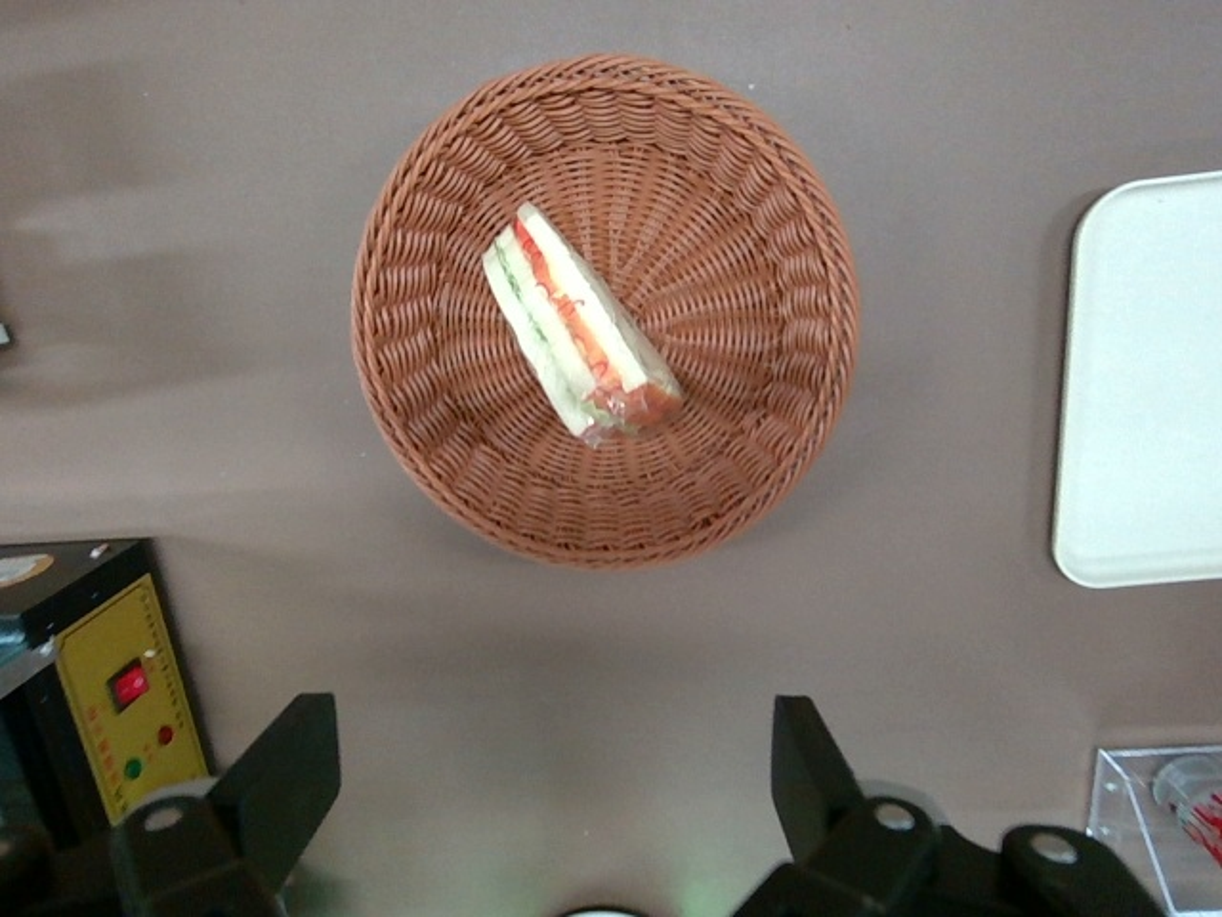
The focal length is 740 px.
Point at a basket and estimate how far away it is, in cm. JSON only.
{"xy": [430, 430], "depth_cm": 46.8}
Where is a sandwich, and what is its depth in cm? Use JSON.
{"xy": [573, 325], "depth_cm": 37.8}
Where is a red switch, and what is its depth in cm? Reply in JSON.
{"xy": [132, 681], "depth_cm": 51.1}
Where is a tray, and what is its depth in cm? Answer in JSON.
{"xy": [1146, 383], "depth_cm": 47.4}
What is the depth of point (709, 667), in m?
0.554
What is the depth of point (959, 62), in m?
0.425
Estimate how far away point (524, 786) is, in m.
0.595
